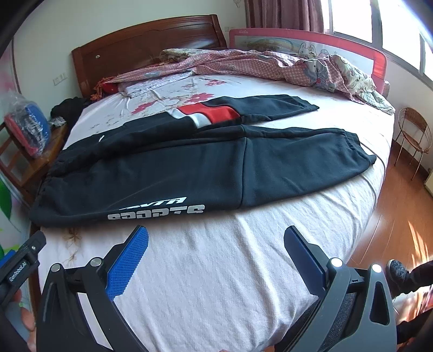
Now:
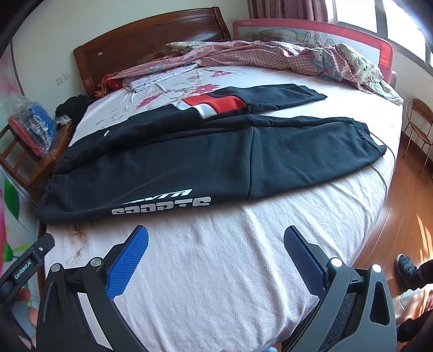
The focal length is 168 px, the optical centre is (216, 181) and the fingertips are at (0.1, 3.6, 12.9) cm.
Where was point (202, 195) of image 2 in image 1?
[196, 202]
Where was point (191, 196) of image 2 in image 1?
[185, 203]
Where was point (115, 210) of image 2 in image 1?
[111, 215]
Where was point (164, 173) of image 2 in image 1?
[159, 181]
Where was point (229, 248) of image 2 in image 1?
[222, 254]
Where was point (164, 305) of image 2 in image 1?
[159, 308]
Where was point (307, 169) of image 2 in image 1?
[297, 179]
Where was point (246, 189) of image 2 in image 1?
[238, 197]
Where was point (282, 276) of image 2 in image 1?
[272, 280]
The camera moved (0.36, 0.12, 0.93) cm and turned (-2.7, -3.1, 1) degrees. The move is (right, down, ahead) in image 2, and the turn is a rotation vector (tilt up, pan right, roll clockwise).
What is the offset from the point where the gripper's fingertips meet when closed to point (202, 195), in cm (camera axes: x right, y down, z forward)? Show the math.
In image 1: (196, 202)
Lens distortion: small
Without the rotation = (196, 202) rotated by (2.7, 3.1, -1) degrees = (206, 194)
Parallax in x = 206 − 202 = 4 px, too small to triangulate
Depth ≈ 21.2 cm
Right of the camera = (x − centre x) × depth / focal length = (202 − 216) × 21.2 / 168 = -1.8 cm
Down from the camera = (y − centre y) × depth / focal length = (195 − 181) × 21.2 / 168 = 1.8 cm
Offset = (right, down, depth) − fingertips = (-1.8, 1.8, 21.2) − (0.1, 3.6, 12.9) = (-1.9, -1.8, 8.3) cm
Between the fingers? no
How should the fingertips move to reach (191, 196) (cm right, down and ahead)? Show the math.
In image 1: (185, 203)
Lens distortion: small
Without the rotation = (185, 203) rotated by (2.7, 3.1, -1) degrees = (195, 195)
Parallax in x = 195 − 191 = 4 px, too small to triangulate
Depth ≈ 21.1 cm
Right of the camera ≈ -3.3 cm
Down from the camera ≈ 1.8 cm
Offset = (right, down, depth) − fingertips = (-3.3, 1.8, 21.1) − (0.1, 3.6, 12.9) = (-3.4, -1.8, 8.2) cm
Between the fingers? no
